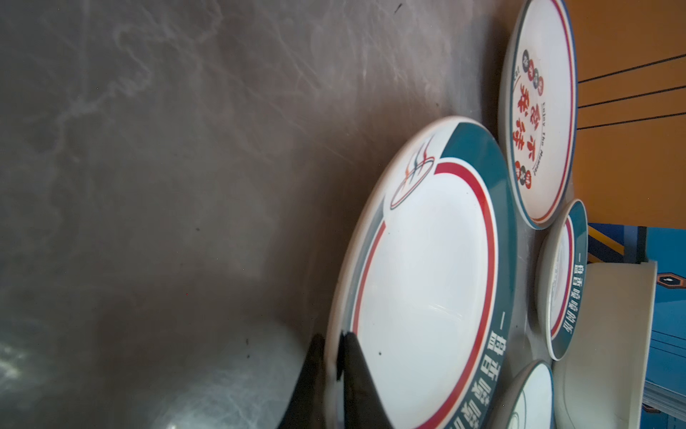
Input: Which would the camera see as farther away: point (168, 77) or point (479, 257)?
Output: Point (479, 257)
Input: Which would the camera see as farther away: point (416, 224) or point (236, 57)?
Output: Point (416, 224)
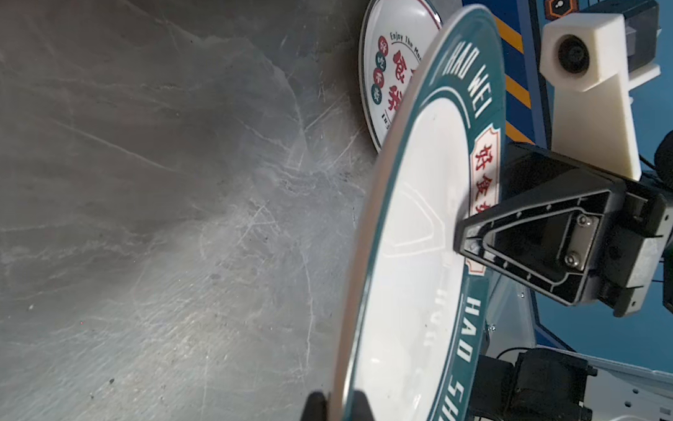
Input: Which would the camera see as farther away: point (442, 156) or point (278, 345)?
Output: Point (278, 345)
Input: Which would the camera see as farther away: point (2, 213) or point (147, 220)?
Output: Point (147, 220)
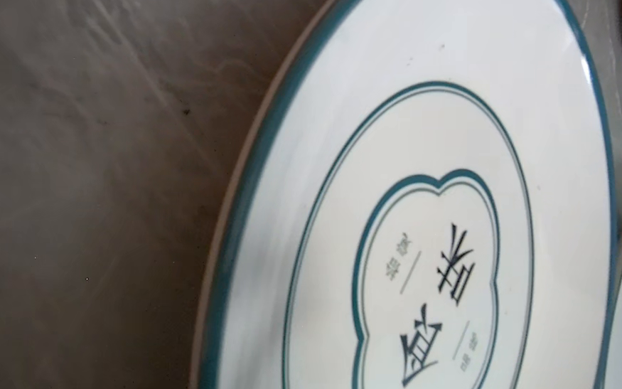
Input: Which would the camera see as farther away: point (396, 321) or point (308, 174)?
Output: Point (396, 321)
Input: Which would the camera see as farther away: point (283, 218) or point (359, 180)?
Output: Point (359, 180)
